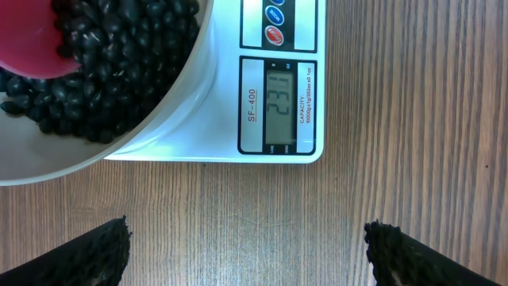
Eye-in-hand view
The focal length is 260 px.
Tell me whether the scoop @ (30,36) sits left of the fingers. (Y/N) Y
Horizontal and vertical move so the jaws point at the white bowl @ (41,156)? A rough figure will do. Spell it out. left: eleven centimetres, then up: one centimetre
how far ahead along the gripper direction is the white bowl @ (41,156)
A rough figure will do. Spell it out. four centimetres
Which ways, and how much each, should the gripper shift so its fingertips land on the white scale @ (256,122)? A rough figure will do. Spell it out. right: zero centimetres, then up: one centimetre, then forward: ten centimetres
